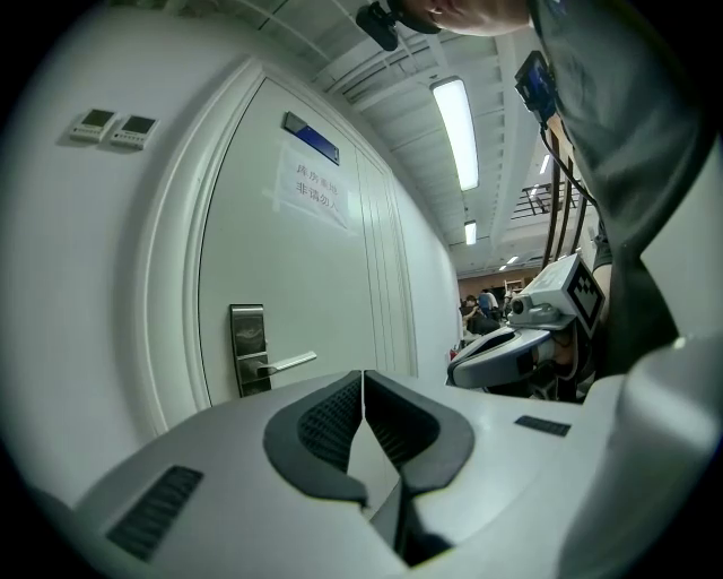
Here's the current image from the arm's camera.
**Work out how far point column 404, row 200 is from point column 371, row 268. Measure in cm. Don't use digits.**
One hundred six centimetres.

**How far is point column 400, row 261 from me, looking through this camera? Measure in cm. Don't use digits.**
One hundred three centimetres.

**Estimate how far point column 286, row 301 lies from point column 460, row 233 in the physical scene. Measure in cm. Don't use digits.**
Four hundred twenty-four centimetres.

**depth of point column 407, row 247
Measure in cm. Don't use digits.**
One hundred twenty-five centimetres.

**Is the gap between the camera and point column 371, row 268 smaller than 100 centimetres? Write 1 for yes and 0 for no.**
1

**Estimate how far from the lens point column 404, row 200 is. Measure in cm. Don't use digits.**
One hundred forty-four centimetres.

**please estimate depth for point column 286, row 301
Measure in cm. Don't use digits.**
Forty centimetres.

